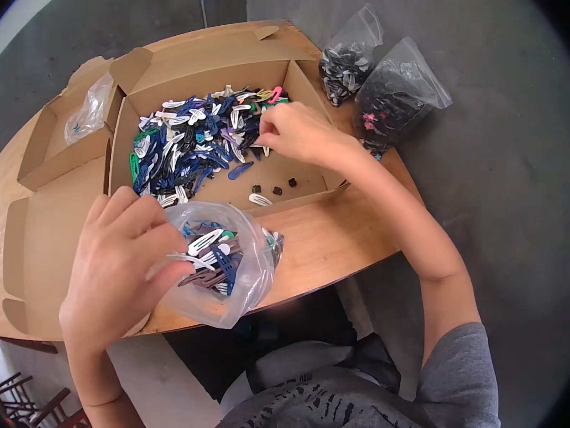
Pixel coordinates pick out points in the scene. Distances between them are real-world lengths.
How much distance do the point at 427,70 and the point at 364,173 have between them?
20.8 centimetres

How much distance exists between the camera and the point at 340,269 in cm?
30.8

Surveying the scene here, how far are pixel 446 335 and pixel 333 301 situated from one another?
281 mm

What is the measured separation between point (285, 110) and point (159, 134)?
230mm

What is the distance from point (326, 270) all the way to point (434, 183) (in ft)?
0.871

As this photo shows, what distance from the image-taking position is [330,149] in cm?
20.3

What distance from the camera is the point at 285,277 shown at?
0.295 m

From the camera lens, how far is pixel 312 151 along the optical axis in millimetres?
210

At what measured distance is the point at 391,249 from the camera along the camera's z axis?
0.323m

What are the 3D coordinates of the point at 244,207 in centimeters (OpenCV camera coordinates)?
(-5.8, -1.0, 31.6)

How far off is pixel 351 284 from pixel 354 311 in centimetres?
11.5

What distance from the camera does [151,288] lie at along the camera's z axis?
13.0 cm

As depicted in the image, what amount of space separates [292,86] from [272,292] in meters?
0.361

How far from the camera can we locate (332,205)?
33.9cm

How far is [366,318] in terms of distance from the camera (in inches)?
29.35

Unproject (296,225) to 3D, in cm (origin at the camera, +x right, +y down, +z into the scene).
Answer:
(1.6, 1.7, 32.2)

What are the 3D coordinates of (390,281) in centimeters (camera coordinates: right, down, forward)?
(31.4, 19.7, 57.5)

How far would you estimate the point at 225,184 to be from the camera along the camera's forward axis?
12.72 inches
